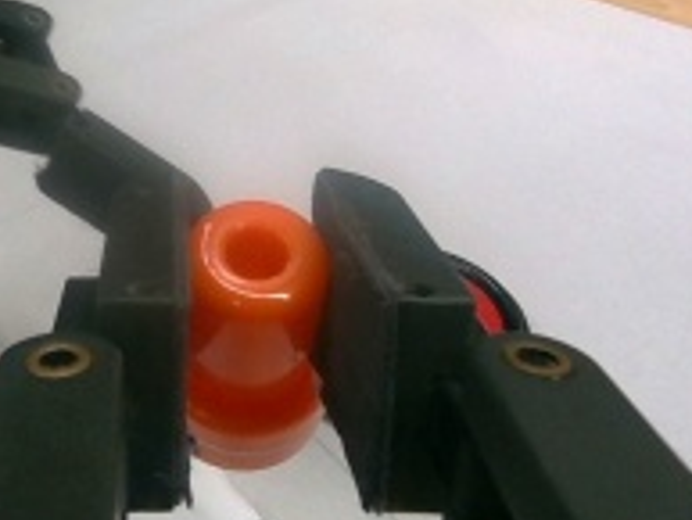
Q1. the orange stamp at (252,331) or pixel (277,503) nearer to camera
A1. orange stamp at (252,331)

Q2. pixel (263,245) or pixel (8,399) nearer to camera
A2. pixel (8,399)

Q3. pixel (525,73) or pixel (299,270) nearer to camera
A3. pixel (299,270)

